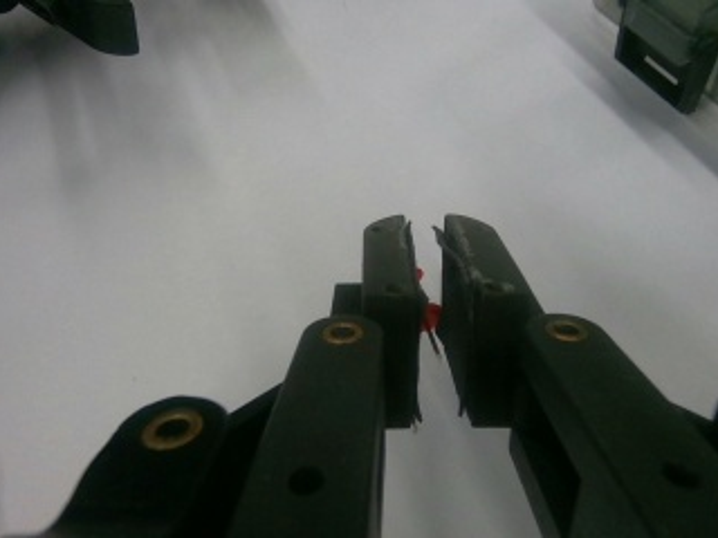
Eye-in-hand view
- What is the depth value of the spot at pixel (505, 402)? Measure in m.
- ~0.08 m
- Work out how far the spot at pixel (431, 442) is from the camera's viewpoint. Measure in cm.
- ~12 cm
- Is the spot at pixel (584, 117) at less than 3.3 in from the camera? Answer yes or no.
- no
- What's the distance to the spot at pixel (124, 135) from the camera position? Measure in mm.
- ~215 mm
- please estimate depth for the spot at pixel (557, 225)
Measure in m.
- ~0.13 m
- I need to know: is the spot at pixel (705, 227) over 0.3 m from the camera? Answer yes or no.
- no
